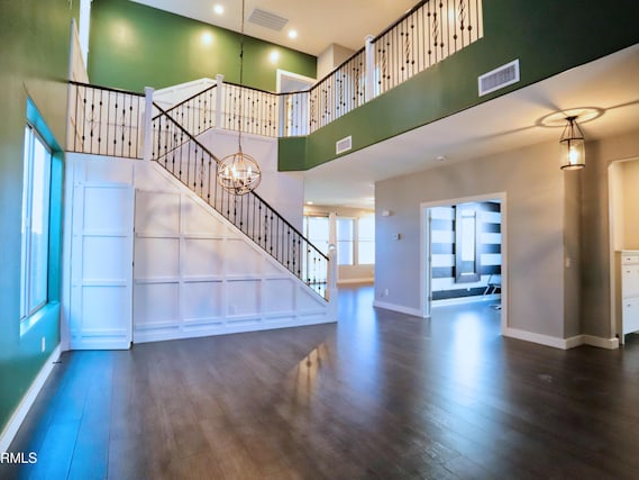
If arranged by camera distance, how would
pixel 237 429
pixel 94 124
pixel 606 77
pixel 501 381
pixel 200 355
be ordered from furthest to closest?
pixel 94 124
pixel 200 355
pixel 501 381
pixel 606 77
pixel 237 429

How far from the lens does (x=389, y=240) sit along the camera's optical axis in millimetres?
7233

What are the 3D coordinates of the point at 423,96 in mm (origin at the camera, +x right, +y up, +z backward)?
(1236, 1704, -4005)

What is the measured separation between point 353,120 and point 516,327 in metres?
3.96

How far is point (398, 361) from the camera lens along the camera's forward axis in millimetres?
3961

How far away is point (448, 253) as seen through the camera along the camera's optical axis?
26.4ft

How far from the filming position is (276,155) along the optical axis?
6779 millimetres

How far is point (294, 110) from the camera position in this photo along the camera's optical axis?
817 cm

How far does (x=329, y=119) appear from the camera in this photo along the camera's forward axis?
269 inches

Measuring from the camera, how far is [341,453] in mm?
2147

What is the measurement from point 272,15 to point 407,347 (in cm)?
736

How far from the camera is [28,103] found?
272 centimetres

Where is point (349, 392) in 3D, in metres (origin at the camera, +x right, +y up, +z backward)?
(0.28, -1.39, -3.07)

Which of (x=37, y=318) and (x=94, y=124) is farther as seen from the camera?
(x=94, y=124)

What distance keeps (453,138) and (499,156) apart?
3.94ft

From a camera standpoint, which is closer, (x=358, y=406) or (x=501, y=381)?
(x=358, y=406)

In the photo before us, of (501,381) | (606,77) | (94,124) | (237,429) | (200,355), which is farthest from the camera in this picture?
(94,124)

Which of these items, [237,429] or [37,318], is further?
[37,318]

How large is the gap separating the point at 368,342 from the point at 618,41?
13.0ft

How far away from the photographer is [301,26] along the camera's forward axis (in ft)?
25.9

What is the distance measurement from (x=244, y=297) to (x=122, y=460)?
3.29 meters

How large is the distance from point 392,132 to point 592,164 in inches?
113

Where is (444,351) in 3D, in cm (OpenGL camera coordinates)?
(161, -143, -436)
